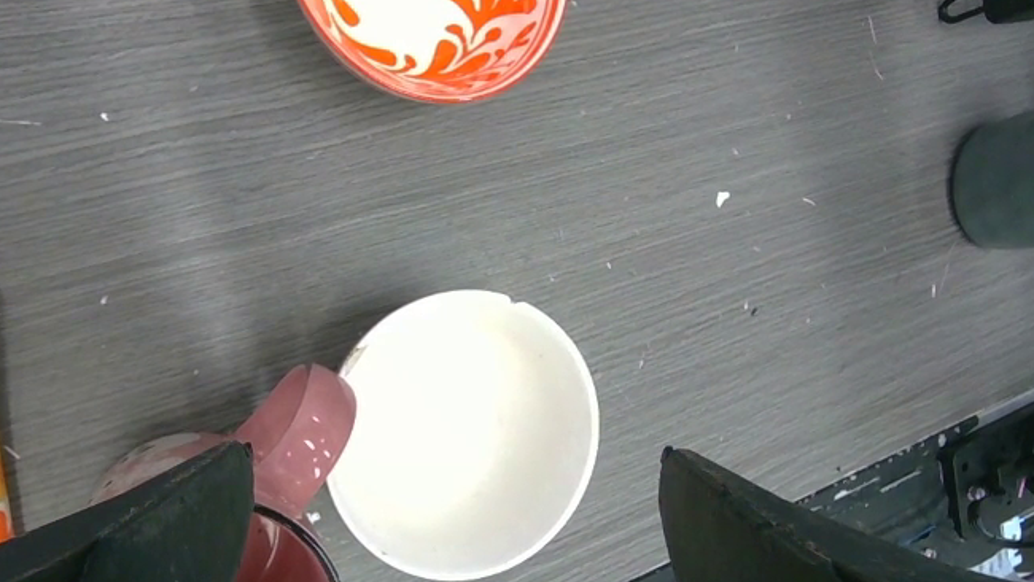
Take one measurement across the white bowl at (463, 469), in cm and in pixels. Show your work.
True size ~ 11.4 cm
Opposite edges: (449, 579), (482, 292)
Apparent size = sqrt((482 - 449)**2 + (579 - 292)**2) = 289 px
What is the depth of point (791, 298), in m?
0.406
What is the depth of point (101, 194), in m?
0.273
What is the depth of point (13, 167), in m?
0.261
